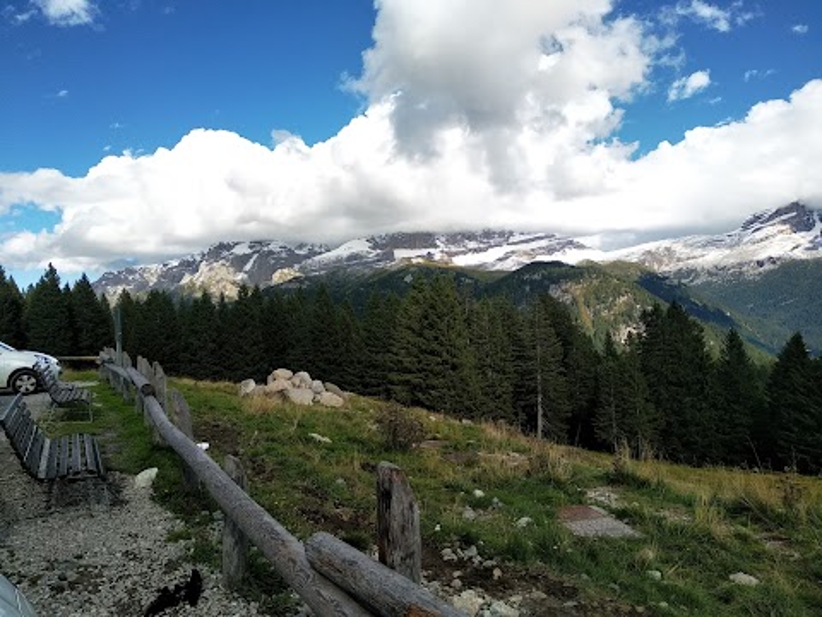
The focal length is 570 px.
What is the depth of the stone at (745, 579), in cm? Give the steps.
Edge pixels: (729, 575), (758, 584)
Physical size ≈ 34.2 cm
Apparent size = √((758 − 729)² + (584 − 575)²) = 30 px
Distance = focal length × physical size / apparent size = 570 × 34.2 / 30 = 649.8 cm
